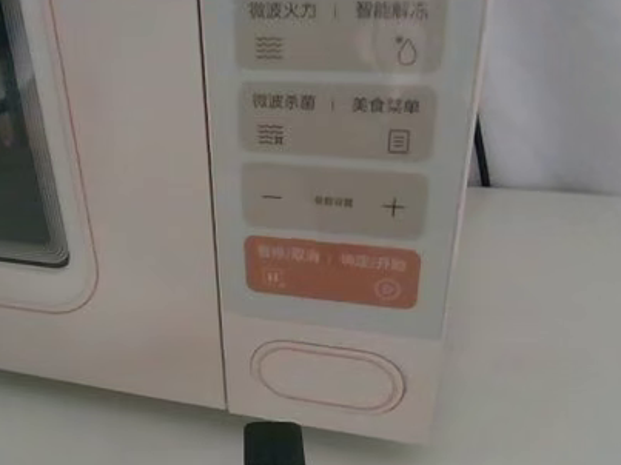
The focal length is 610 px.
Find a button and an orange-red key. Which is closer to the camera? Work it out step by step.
Button: at (333, 373), depth ≈ 22.3 cm
Orange-red key: at (333, 270), depth ≈ 20.3 cm
Comparison: 20.3 < 22.3
Answer: orange-red key
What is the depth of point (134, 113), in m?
0.197
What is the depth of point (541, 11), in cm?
41.1
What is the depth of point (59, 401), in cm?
28.1
